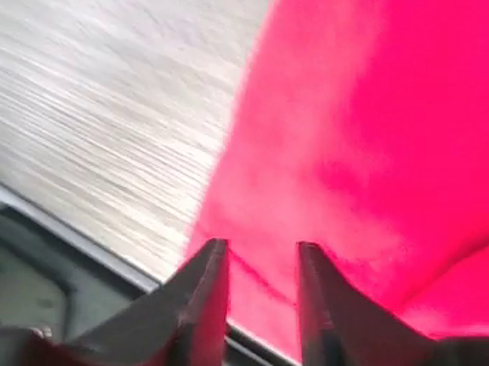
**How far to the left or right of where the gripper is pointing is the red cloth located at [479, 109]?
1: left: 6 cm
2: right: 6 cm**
2

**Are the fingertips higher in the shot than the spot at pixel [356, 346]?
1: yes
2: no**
1

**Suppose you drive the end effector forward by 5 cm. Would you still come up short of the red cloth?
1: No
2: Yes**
1

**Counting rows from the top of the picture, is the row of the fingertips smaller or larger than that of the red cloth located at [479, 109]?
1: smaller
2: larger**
2

